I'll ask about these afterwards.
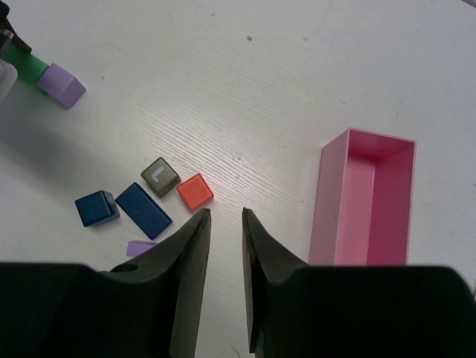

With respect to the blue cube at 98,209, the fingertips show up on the right side of the frame.
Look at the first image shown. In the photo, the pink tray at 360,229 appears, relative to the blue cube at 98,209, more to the right.
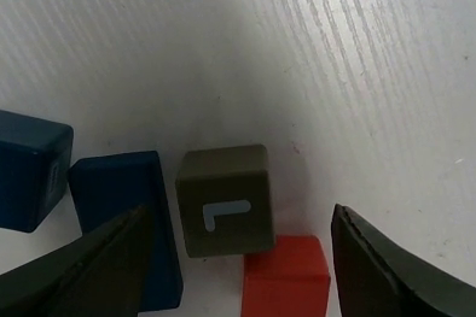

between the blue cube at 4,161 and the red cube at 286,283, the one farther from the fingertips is the blue cube.
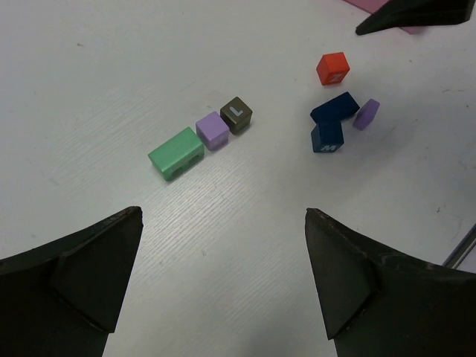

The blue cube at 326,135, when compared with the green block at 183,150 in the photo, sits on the right.
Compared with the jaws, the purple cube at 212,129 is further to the left in the image.
